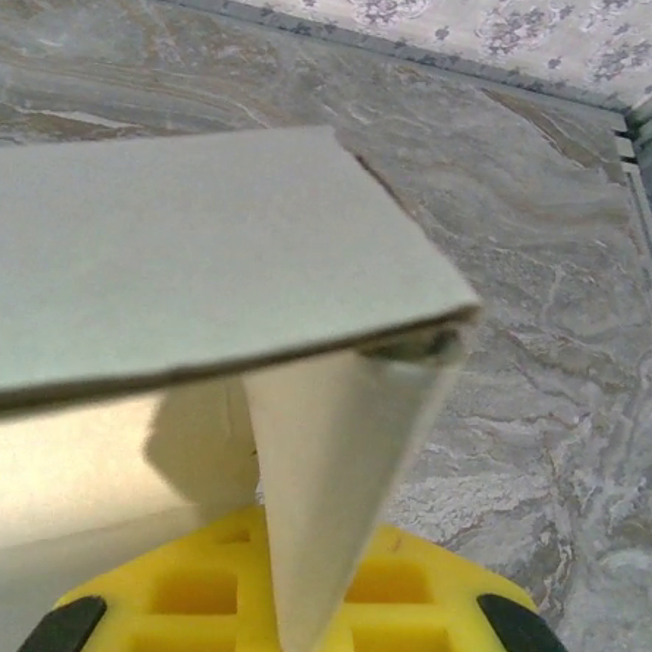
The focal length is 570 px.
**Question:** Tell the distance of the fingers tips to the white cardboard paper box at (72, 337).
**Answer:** 65 mm

